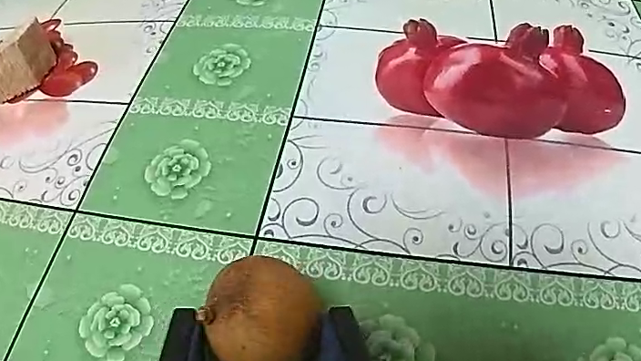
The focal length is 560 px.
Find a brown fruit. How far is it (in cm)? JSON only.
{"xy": [259, 313], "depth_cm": 11.0}
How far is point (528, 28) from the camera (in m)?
0.191
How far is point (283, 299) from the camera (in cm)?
11.2
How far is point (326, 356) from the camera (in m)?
0.110
